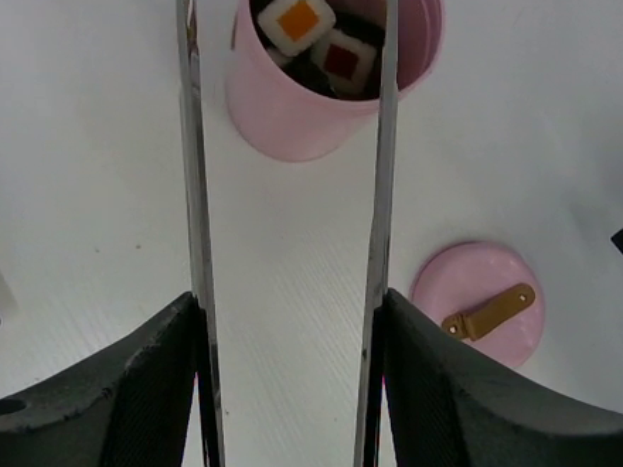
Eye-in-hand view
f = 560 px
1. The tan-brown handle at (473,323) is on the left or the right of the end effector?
right
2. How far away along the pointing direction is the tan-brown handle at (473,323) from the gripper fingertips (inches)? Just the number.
5.1
